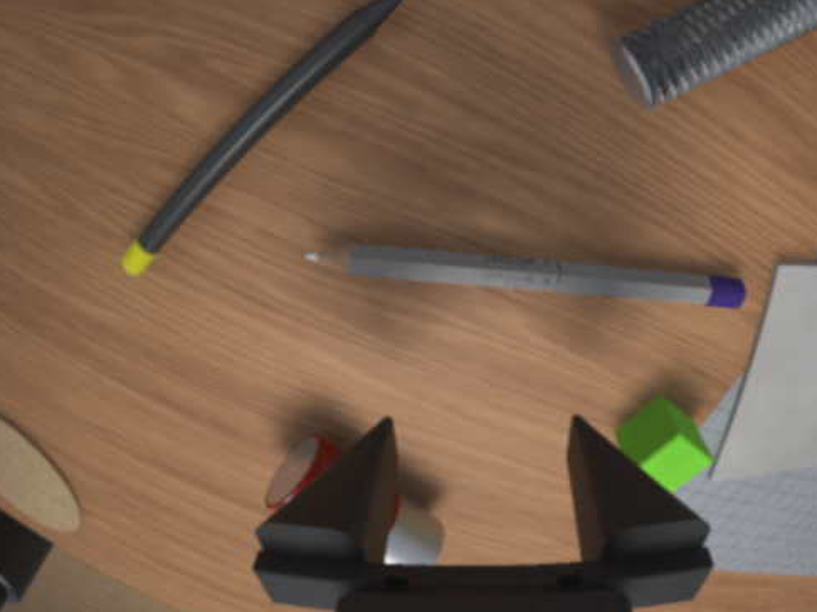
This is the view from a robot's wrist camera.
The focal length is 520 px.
### how much do we shift the wrist sideways to center the fingers on the pen near x=261, y=121
A. right by 2.3 inches
B. left by 2.3 inches
B

### L/R offset to the pencil near x=533, y=274 from the tips?
right by 0.6 inches

### How far up or down in the gripper frame must the TCP shift to be aligned with the pen near x=261, y=121?
A. down by 3.3 inches
B. up by 3.3 inches
B

### I need the approach-axis distance from the fingertips to the block near x=664, y=443.
0.4 inches

### Is the block near x=664, y=443 on the gripper's right or left side?
A. right
B. left
A

### Looking through the wrist camera, do I go up or down to face the coaster near x=21, y=469 head-on?
A. up
B. down
B

### Need the left-right offset of the spot at x=417, y=385 wrt the fingertips.
A. right by 0.8 inches
B. left by 0.8 inches
B

### Would the hand remain short of the coaster near x=21, y=469 following a 0.35 inches forward move along its axis?
A. Yes
B. No
A

